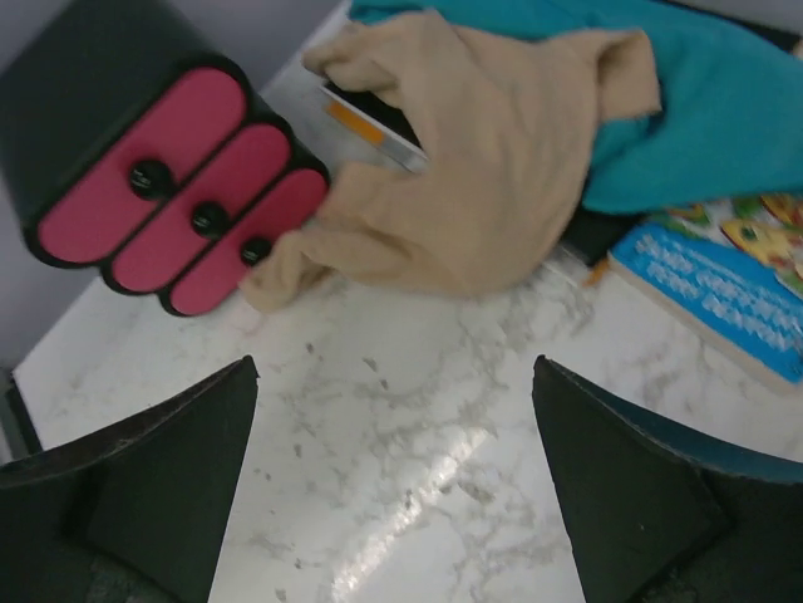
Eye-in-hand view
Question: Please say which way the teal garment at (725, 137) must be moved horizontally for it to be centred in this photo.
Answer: left

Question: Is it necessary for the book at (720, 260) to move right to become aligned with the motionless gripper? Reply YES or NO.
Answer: NO

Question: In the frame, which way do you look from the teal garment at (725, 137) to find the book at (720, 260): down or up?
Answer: down

